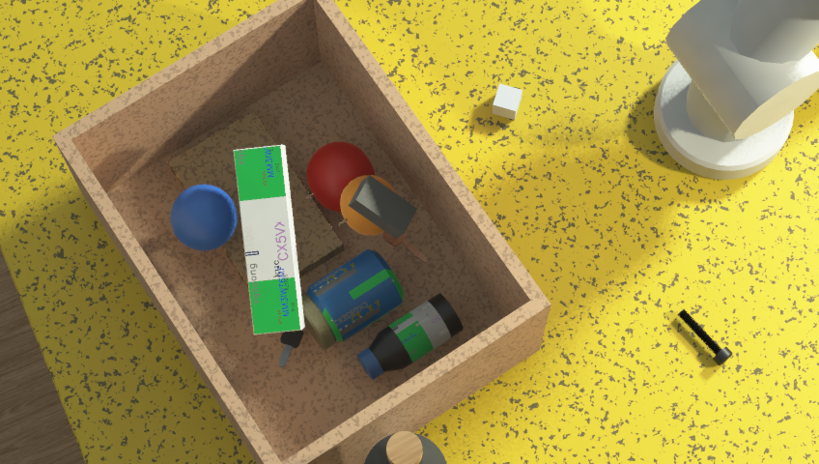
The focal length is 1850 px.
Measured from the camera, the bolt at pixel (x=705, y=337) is 6.1 ft away.
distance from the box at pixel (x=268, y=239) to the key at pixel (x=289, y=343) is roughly 0.5 ft
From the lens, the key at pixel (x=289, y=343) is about 6.1 ft away.
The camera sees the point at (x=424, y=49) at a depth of 6.5 ft.
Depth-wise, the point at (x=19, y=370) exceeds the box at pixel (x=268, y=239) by 3.2 ft.
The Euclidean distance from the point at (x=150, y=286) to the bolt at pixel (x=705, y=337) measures 1.8 ft.
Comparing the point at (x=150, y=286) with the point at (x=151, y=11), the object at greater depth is the point at (x=151, y=11).
